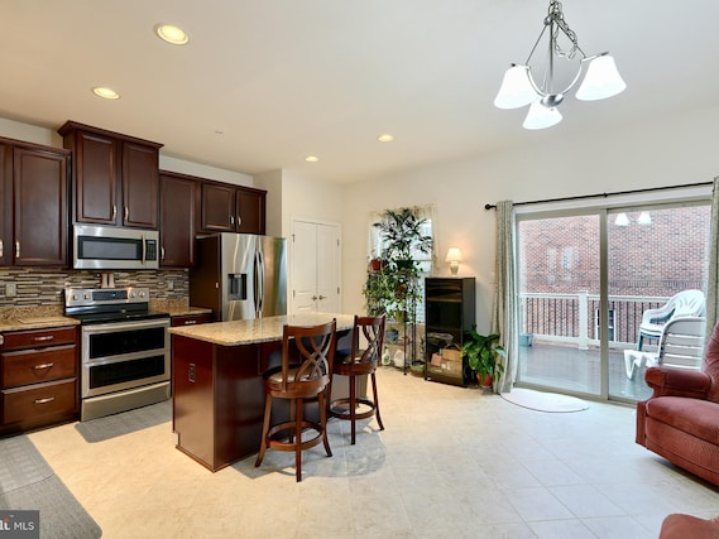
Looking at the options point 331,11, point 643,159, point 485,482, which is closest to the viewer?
point 331,11

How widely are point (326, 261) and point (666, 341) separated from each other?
4.10 metres

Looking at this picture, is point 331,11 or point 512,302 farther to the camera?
point 512,302

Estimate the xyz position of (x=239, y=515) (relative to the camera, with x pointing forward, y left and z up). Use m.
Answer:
(2.00, 0.66, -1.35)

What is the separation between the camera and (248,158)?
4534 millimetres

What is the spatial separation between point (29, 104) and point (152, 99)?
3.50 feet

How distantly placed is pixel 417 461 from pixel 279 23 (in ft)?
9.67

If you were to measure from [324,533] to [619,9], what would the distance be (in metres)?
3.17

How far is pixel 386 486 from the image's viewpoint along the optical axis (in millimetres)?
2300

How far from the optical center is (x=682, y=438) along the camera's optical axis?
95.0 inches

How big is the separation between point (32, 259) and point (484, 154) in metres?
4.75

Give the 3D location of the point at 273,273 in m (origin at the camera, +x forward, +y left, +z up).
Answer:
(4.70, 1.11, -0.05)

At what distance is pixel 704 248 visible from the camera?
132 inches

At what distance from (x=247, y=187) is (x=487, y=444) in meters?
4.14

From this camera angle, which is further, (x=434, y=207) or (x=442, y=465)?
(x=434, y=207)

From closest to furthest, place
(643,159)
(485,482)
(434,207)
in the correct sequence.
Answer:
(485,482), (643,159), (434,207)

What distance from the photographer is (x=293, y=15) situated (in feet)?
6.61

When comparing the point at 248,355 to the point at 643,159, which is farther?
the point at 643,159

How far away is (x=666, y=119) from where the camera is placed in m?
3.39

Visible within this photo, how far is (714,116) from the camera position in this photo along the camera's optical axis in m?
3.19

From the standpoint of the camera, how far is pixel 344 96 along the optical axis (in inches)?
116

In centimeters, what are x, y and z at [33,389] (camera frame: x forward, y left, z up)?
(301, 271, -100)

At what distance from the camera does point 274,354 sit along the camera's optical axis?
9.17ft
